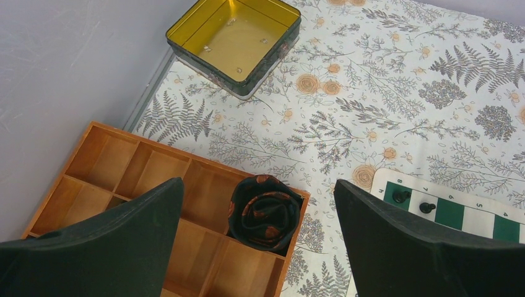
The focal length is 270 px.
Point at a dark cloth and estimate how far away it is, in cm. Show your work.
Position in the image: (265, 203)
Opposite edges: (252, 247), (276, 179)
Size in pixels = √((276 − 252)² + (247 − 179)²) = 72 px
Actual size ≈ 8.7 cm
Distance = focal length × actual size / size in pixels = 270 × 8.7 / 72 = 32.6 cm
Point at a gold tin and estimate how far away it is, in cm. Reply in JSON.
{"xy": [232, 37], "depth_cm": 49.5}
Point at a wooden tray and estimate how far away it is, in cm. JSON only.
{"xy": [114, 148], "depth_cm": 42.8}
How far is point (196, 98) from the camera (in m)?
0.459
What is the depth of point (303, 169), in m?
0.410
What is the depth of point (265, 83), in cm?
46.1
